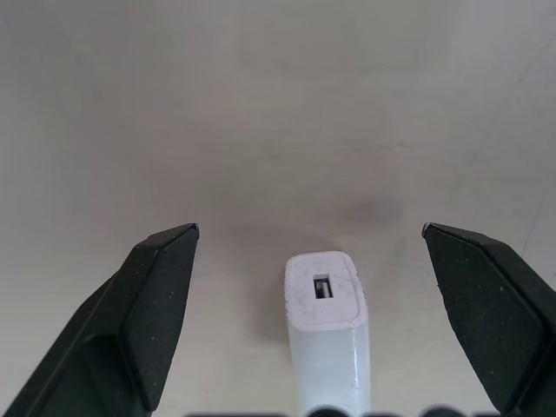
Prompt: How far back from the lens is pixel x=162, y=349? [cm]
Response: about 7.3 cm

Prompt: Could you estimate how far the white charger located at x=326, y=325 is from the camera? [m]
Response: about 0.090 m

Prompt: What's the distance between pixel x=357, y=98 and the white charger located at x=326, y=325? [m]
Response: about 0.060 m

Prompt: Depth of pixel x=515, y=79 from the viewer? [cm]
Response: about 8.9 cm

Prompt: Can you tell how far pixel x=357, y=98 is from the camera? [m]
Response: about 0.090 m

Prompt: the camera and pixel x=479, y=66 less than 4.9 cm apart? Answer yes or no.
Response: no

